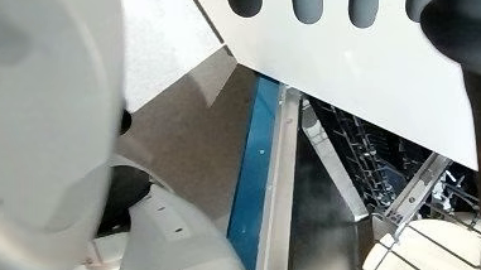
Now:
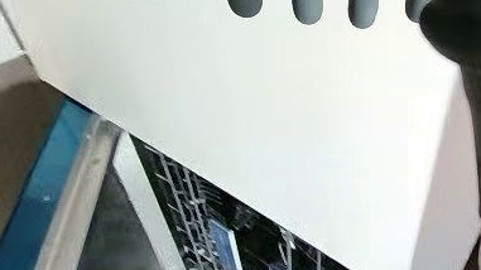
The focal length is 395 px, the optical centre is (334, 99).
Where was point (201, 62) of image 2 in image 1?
hidden
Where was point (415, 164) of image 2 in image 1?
out of view
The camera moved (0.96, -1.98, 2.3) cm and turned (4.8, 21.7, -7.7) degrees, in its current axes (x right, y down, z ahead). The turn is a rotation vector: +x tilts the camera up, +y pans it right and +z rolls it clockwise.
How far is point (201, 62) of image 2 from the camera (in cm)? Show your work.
Match in image 1: hidden, so can't triangulate
Depth by eye ~ 37.8 cm
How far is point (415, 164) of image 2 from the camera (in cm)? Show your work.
Match in image 1: out of view, so can't triangulate
Depth by eye ~ 30.6 cm
